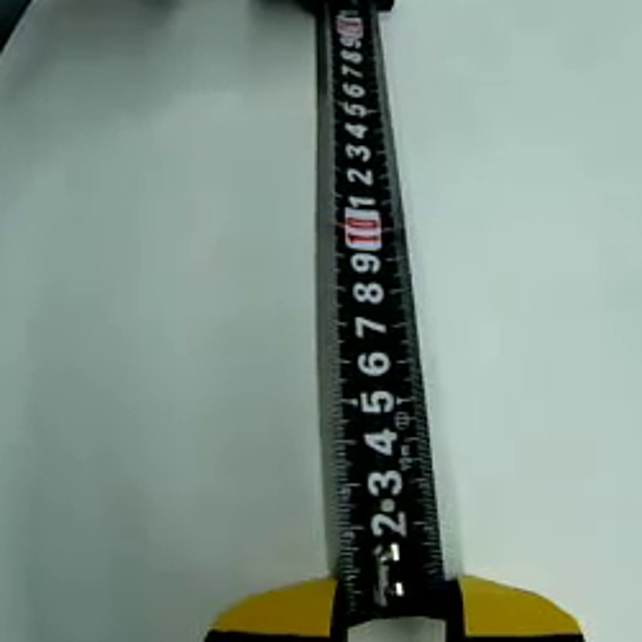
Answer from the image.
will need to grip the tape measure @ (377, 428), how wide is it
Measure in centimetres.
2.3 centimetres
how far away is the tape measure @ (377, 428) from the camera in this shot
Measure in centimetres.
12.3 centimetres
